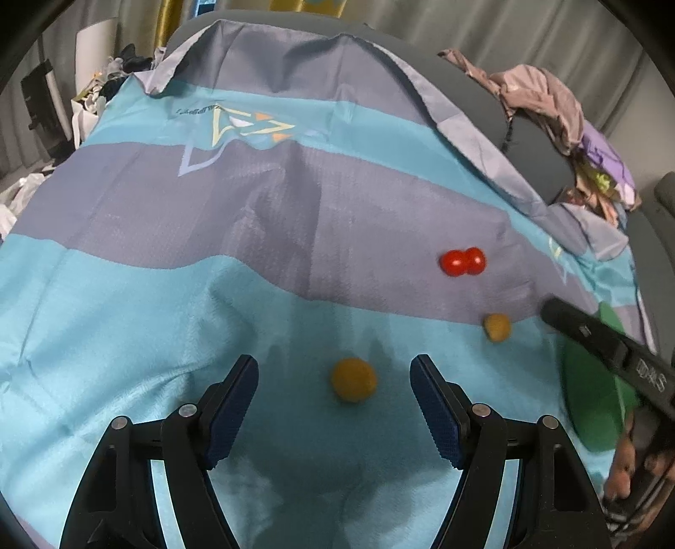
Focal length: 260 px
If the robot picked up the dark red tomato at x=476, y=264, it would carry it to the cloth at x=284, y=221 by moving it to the left in the frame.
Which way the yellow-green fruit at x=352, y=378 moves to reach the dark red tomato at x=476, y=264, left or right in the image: right.
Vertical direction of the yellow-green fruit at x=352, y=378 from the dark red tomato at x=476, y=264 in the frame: down
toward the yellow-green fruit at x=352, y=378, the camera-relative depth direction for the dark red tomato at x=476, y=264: closer
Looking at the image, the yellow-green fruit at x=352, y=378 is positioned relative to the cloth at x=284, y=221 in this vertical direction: down.
